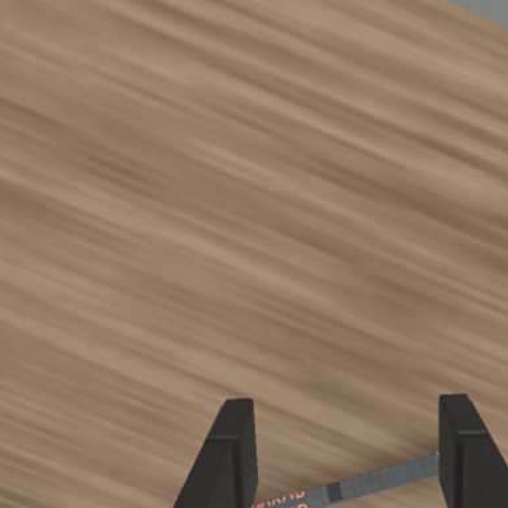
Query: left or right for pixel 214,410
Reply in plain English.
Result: The side of the gripper that pixel 214,410 is on is the left.
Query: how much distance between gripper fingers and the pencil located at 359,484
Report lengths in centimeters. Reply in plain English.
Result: Right now, the pencil located at 359,484 is 3.8 centimeters from the gripper tips.
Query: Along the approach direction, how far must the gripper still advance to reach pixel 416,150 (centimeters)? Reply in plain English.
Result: Moving straight along its axis, the tool tip reaches the level of pixel 416,150 after 2.7 centimeters.
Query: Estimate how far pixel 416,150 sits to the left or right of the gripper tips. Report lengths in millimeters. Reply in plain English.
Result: Measured left/right from the fingertips, pixel 416,150 sits 20 millimeters to the right.
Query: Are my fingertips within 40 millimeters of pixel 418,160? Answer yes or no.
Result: No
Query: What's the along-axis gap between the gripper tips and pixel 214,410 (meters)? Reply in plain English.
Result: In the gripper's forward direction, the gap from the tips to pixel 214,410 measures 0.030 meters.
